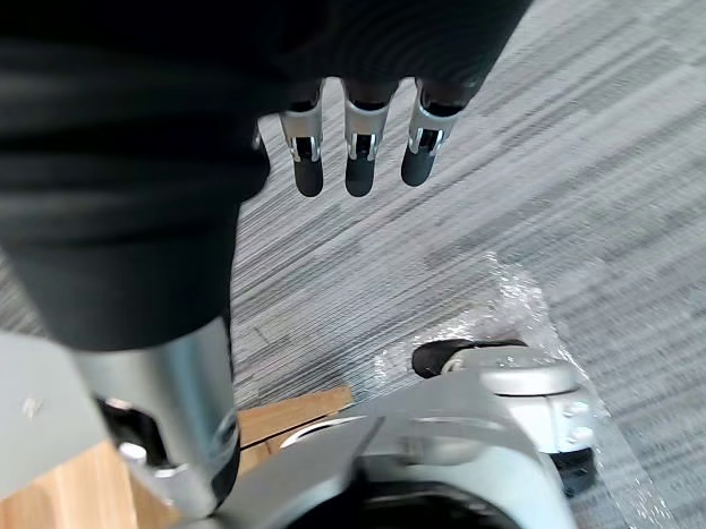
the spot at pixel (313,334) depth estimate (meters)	0.69
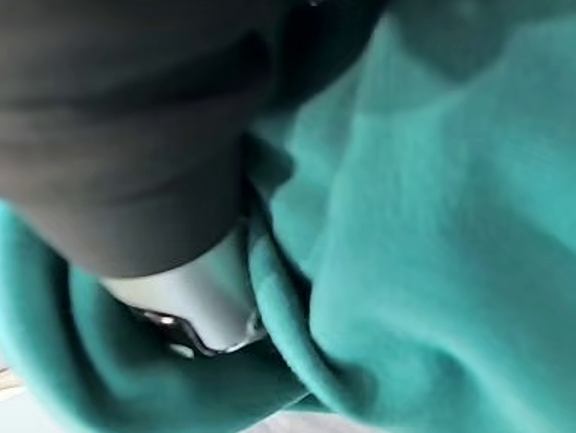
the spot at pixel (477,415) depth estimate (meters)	0.08
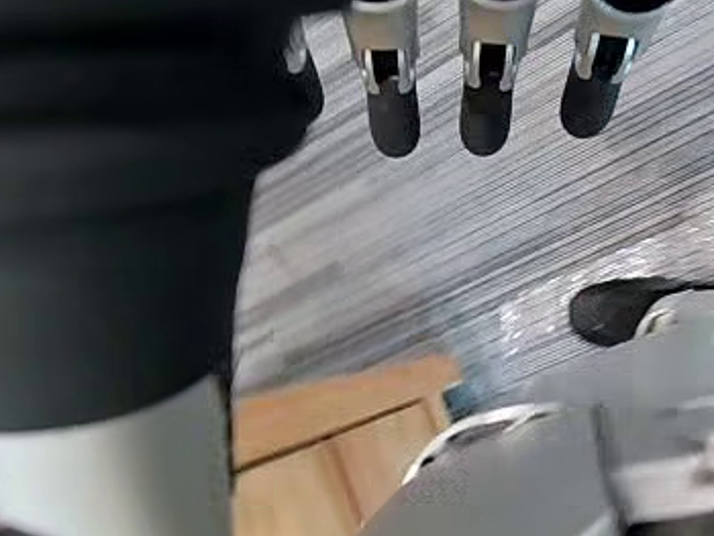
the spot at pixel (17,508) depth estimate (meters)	0.06
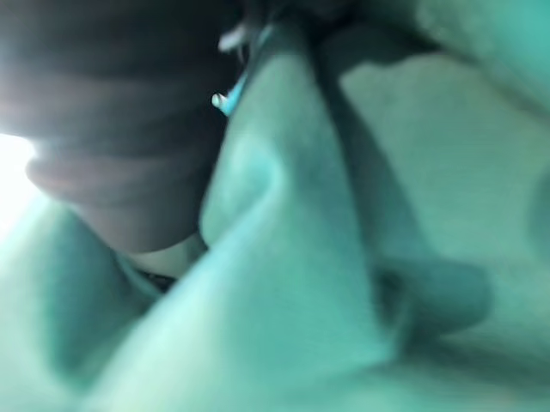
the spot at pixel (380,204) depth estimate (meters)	0.06
